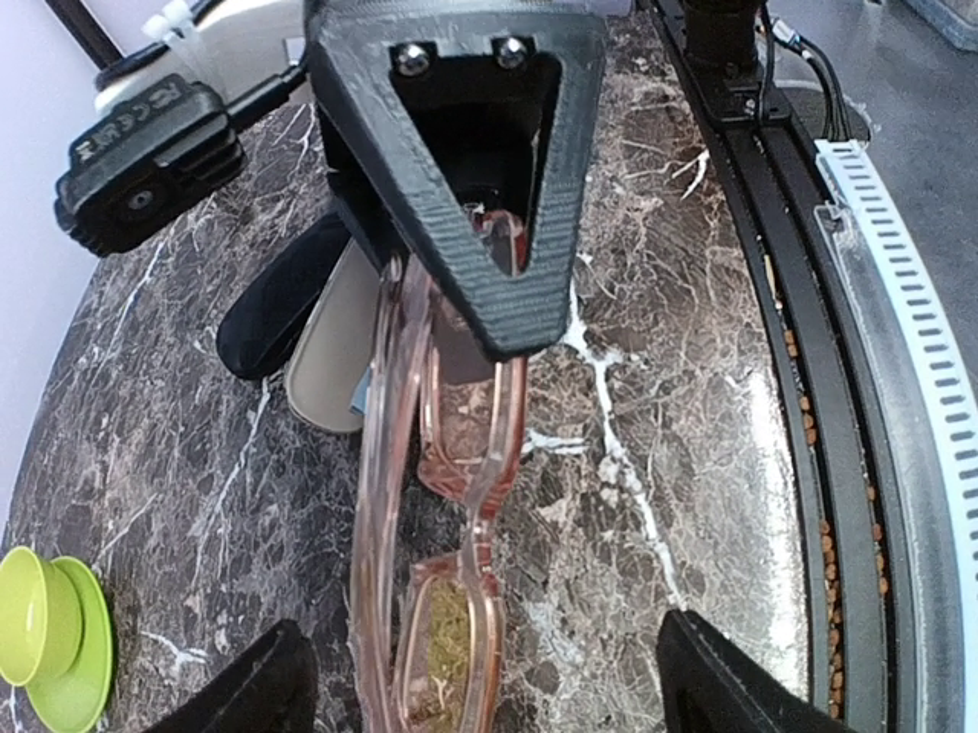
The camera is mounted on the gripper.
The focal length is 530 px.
Looking down from my wrist, is the green plate at (86,680) off to my left? yes
teleop check: sideways distance from claw to the beige case at (330,359)? Roughly is fine. Answer in a sentence. To be in line with the beige case at (330,359), the fingertips should slide 9 centimeters left.
find the forward offset of the beige case at (330,359) from the fingertips along the gripper's axis
Roughly is fine. Answer in a sentence. The approach depth from the fingertips to the beige case at (330,359) is about 22 centimeters.
Along the approach direction, how far must the gripper still advance to reach the green plate at (86,680)? Roughly is fine. Answer in a sentence. To be level with the green plate at (86,680), the gripper must still advance 9 centimeters.
